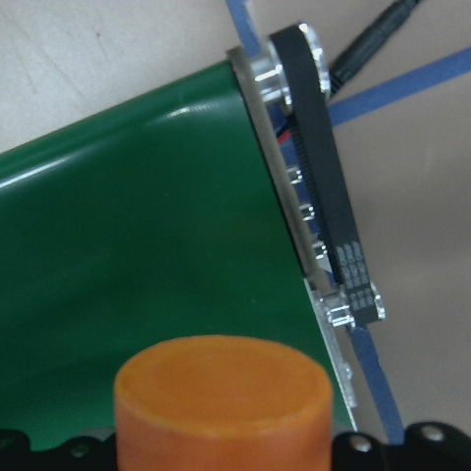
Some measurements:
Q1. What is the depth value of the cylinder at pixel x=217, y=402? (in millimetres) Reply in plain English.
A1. 111 millimeters or so.

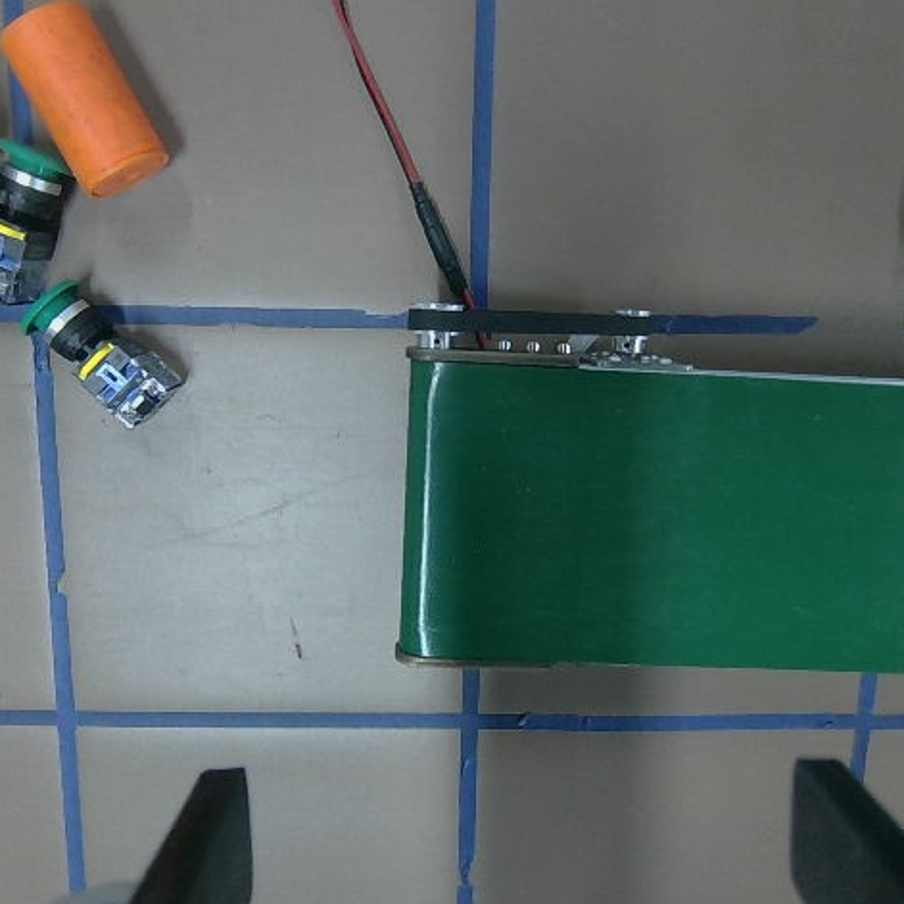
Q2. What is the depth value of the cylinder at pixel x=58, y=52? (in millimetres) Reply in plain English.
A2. 420 millimeters or so.

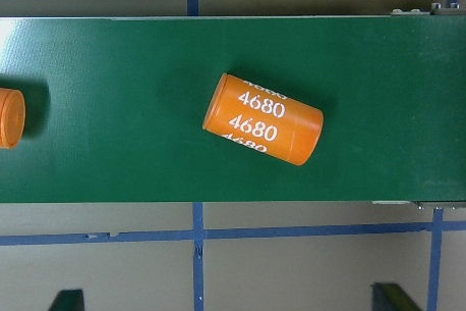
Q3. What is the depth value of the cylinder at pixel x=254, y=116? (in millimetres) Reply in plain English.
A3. 351 millimeters or so.

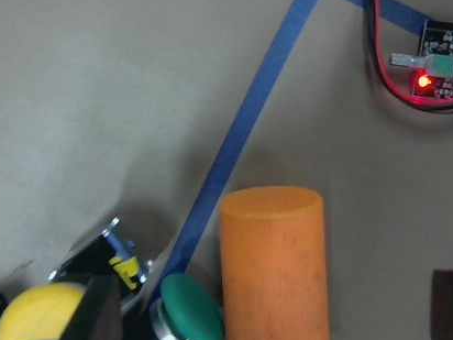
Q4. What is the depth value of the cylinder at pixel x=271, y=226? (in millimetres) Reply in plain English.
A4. 206 millimeters or so.

